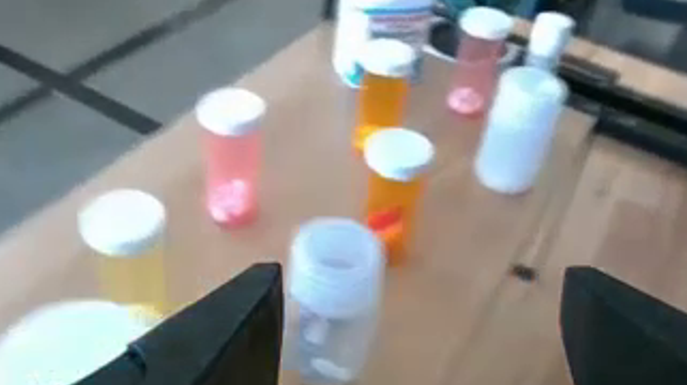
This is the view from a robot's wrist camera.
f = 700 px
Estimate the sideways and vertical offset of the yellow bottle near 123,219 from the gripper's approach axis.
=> 9.7 centimetres to the left, 3.9 centimetres down
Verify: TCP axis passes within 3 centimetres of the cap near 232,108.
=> no
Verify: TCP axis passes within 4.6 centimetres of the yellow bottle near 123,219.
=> no
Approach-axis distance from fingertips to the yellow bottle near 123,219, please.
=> around 12.3 centimetres
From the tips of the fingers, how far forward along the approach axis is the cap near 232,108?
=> around 19.5 centimetres
